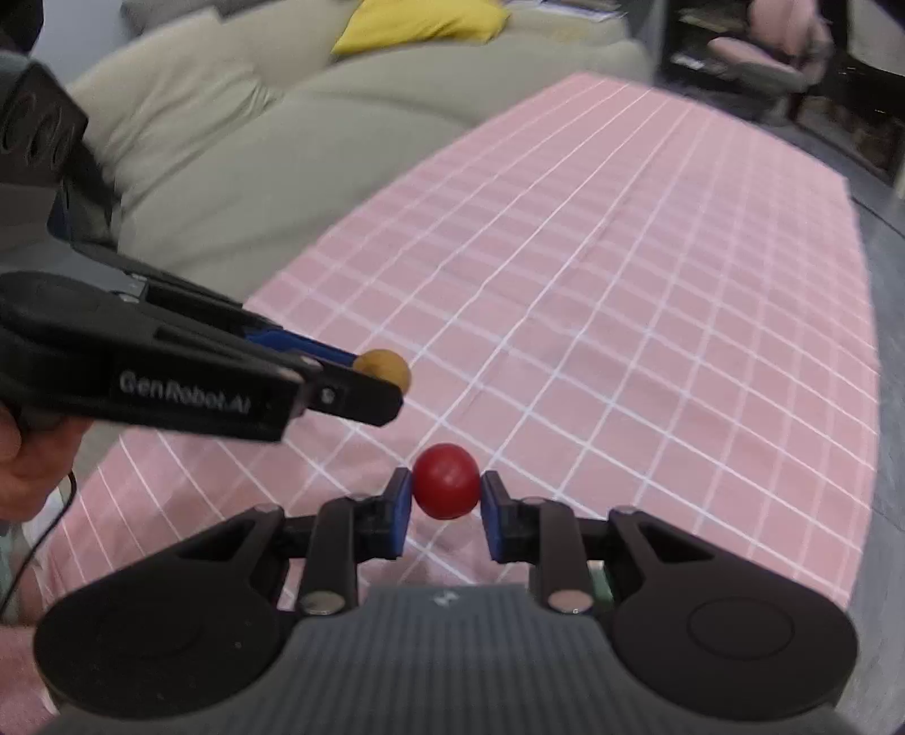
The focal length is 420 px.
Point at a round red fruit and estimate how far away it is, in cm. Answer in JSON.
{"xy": [446, 481], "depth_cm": 14.4}
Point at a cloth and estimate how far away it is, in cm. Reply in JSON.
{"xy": [622, 294], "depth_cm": 34.3}
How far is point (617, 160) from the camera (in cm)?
47.4
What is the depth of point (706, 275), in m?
0.348
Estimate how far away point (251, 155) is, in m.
0.595
